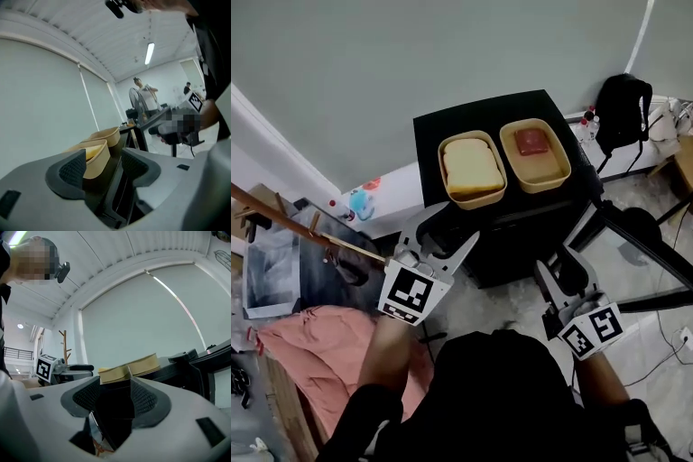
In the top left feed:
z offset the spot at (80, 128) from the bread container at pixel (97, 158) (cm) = 74.5
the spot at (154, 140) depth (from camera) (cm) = 41.5
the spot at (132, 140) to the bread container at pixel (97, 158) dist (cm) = 27.1
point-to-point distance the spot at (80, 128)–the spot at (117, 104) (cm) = 223.1
